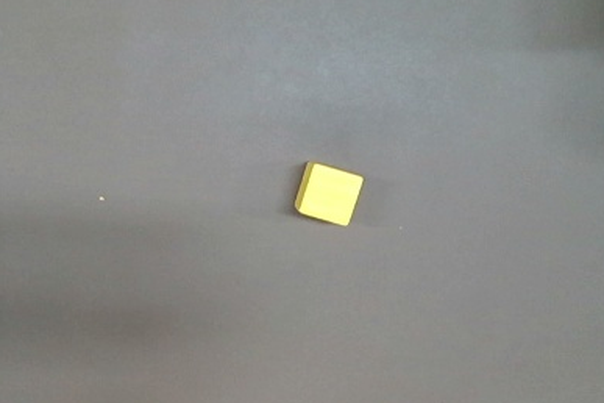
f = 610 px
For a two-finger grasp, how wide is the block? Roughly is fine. approximately 6 cm
